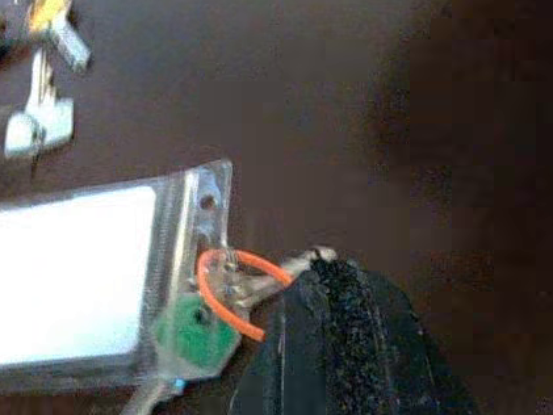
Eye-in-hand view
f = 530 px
Work out how far the spot at (306, 149) is from the camera's viewpoint. Use centimeters.
16.1 centimeters
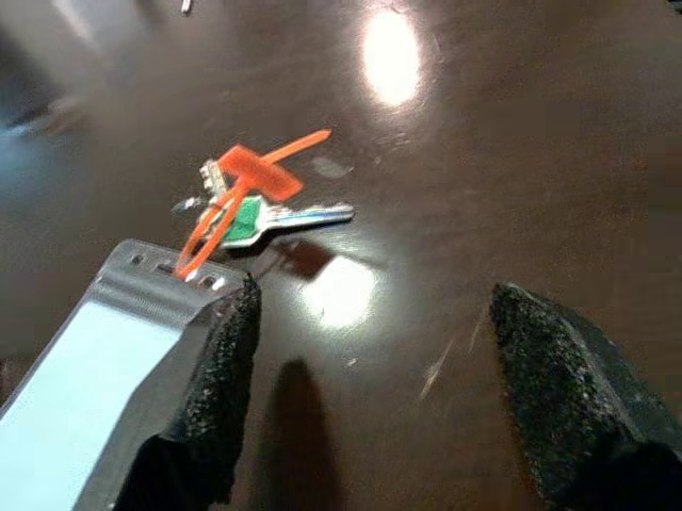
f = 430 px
Work out how far the spot at (552, 346) is from the camera's viewpoint. Use centimeters.
8.0 centimeters
